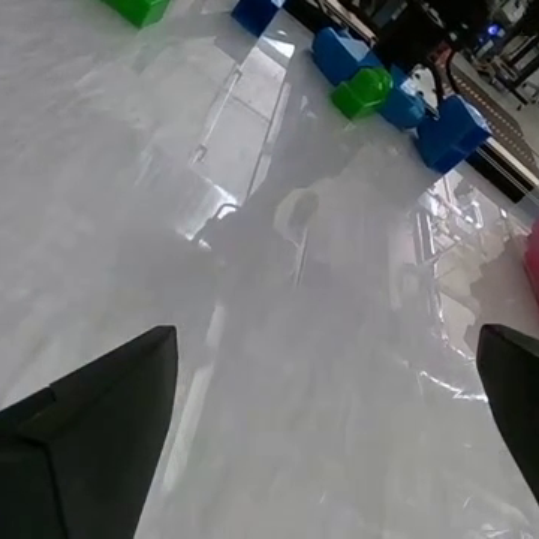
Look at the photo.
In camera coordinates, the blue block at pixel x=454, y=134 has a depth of 47.9 cm.
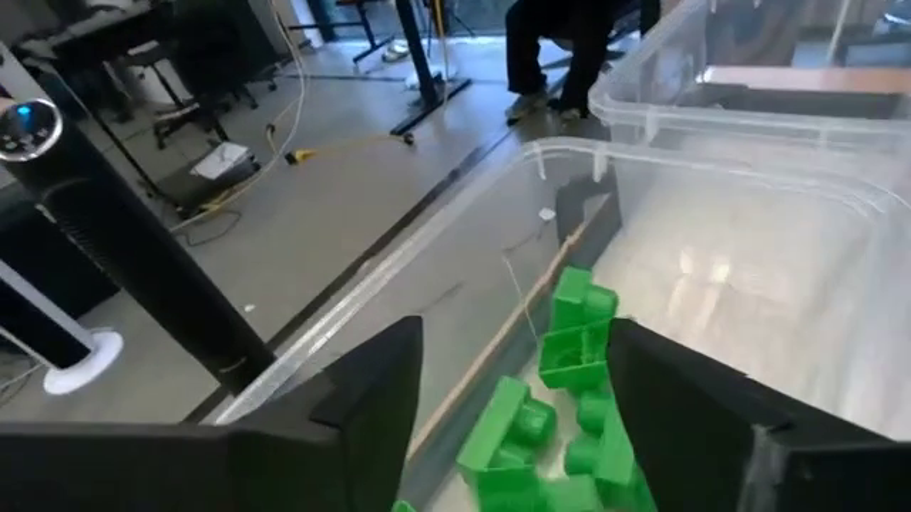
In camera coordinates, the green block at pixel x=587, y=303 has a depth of 29.1 cm.
